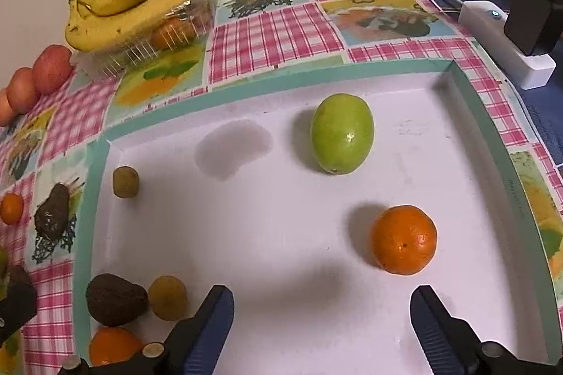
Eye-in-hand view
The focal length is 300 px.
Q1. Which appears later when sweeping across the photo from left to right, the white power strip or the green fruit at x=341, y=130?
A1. The white power strip.

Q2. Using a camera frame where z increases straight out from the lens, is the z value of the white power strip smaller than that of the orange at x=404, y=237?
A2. No.

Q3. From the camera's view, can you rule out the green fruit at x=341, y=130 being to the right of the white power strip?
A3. Yes.

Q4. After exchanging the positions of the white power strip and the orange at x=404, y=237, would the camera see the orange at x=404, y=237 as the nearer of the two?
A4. No.

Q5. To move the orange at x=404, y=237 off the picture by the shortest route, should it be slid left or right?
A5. Right.

